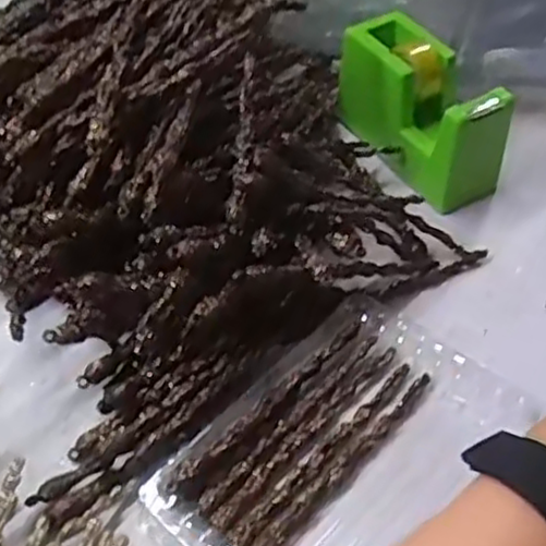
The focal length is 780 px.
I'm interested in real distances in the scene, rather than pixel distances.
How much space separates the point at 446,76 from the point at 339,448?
0.895 feet

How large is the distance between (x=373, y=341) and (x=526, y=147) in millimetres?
226

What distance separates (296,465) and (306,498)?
0.019m

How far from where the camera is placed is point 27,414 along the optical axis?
17.54 inches

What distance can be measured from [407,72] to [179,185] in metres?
0.198

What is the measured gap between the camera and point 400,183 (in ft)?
1.842

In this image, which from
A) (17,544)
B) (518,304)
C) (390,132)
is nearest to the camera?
(17,544)

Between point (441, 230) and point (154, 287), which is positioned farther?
point (441, 230)

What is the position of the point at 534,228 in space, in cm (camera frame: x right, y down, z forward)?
(17.7, -2.9, 52.9)

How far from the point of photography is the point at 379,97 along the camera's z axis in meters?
0.554

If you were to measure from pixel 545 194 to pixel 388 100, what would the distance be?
13.0cm

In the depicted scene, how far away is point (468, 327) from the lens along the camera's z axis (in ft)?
1.529

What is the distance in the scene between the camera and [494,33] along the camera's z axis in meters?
0.650

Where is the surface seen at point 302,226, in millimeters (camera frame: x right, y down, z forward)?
(17, -26, 444)

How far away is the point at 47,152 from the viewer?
423mm

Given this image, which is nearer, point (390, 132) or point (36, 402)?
point (36, 402)

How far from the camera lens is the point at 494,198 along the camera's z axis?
21.59 inches

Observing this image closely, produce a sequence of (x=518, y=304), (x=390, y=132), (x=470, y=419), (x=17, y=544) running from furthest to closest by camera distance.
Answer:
(x=390, y=132)
(x=518, y=304)
(x=470, y=419)
(x=17, y=544)

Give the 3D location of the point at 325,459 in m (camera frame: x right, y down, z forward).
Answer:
(0.028, 0.099, 0.405)

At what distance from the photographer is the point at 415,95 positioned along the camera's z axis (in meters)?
0.535

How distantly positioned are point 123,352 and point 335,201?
5.82 inches

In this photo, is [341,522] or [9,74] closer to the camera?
[341,522]

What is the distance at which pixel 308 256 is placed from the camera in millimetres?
431
